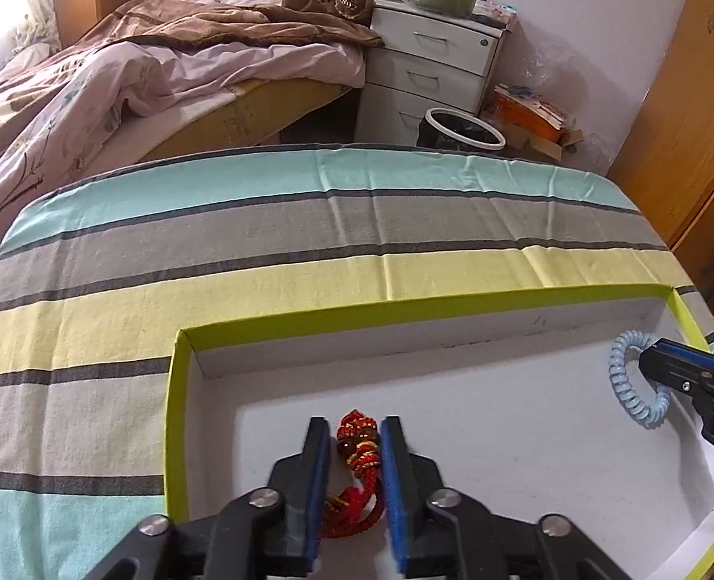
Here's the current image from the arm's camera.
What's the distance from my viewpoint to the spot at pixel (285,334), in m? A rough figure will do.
0.13 m

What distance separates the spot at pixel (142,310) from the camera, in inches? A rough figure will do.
6 in

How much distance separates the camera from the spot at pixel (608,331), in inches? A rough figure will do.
7 in

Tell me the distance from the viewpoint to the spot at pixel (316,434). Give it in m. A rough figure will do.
0.10 m

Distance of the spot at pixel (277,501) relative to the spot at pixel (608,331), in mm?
198 mm

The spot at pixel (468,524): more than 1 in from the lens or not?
yep

